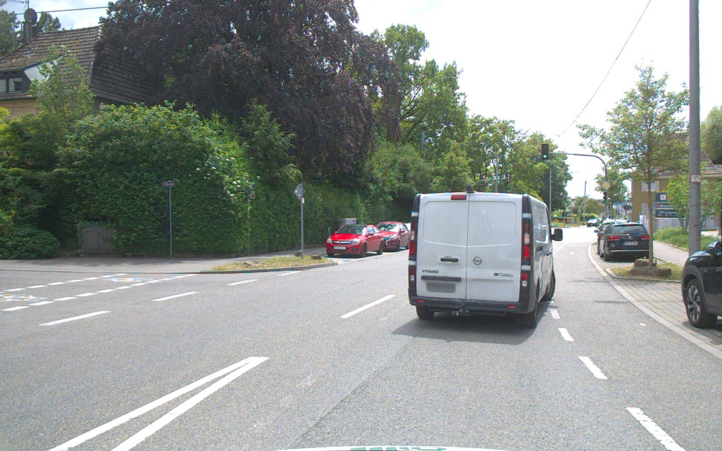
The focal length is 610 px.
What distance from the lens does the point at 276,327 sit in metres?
8.81

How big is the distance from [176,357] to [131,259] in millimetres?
16726

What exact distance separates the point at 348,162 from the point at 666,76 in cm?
2098

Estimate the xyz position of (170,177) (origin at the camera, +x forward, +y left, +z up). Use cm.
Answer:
(2333, 753, 163)

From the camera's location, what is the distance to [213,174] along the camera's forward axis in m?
24.1

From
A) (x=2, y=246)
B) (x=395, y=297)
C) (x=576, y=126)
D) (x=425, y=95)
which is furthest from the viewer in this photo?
(x=425, y=95)

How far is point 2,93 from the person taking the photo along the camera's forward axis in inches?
1232

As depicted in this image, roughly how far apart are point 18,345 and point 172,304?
384 centimetres

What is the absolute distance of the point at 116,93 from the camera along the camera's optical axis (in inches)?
1214

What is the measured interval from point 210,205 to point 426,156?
29983 millimetres

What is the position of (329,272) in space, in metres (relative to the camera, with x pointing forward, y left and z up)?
(18.70, 1.14, -1.49)

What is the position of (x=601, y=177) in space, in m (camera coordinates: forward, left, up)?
(42.13, -16.25, 2.91)

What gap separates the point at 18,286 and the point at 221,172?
10201mm

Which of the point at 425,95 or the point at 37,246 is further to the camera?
the point at 425,95

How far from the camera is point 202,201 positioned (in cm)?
2379

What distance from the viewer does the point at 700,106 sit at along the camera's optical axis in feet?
51.2

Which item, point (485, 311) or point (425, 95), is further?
point (425, 95)

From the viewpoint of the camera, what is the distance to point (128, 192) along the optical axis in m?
22.7

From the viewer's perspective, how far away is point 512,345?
781 cm

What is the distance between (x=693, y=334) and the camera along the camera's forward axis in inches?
334

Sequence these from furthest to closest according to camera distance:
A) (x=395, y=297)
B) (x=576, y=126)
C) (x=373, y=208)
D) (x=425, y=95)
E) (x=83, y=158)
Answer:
1. (x=425, y=95)
2. (x=373, y=208)
3. (x=83, y=158)
4. (x=576, y=126)
5. (x=395, y=297)

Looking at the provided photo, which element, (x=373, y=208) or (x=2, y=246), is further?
(x=373, y=208)

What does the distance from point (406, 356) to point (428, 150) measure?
161 ft
